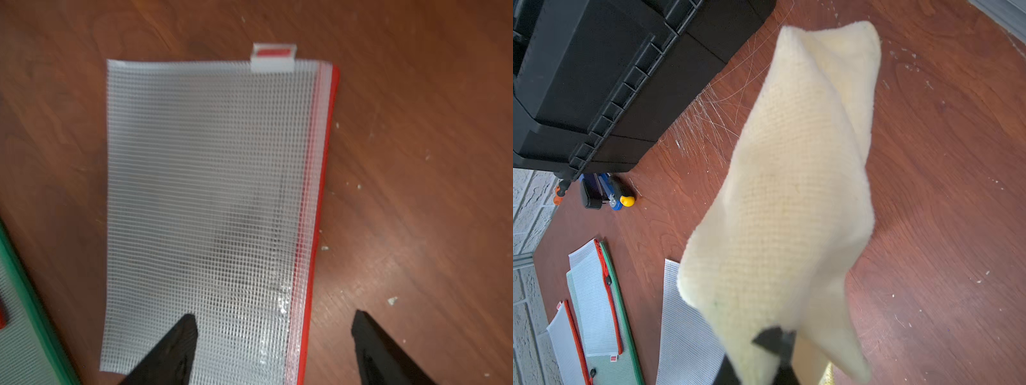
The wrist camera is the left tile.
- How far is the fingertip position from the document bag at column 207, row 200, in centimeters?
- 10.8 cm.
